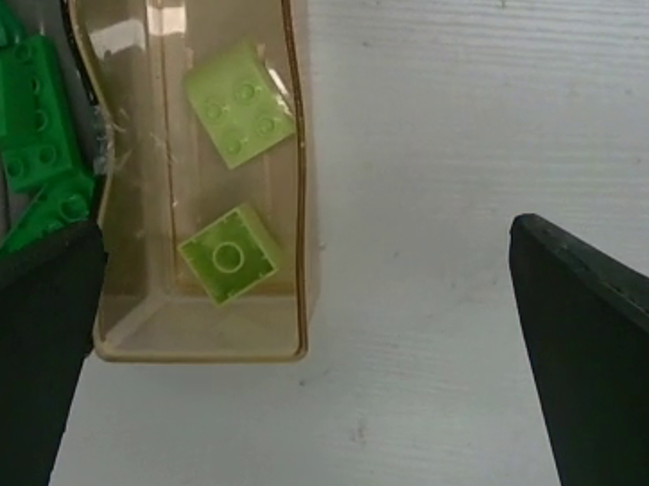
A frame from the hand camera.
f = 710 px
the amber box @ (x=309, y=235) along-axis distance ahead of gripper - 8.8 centimetres
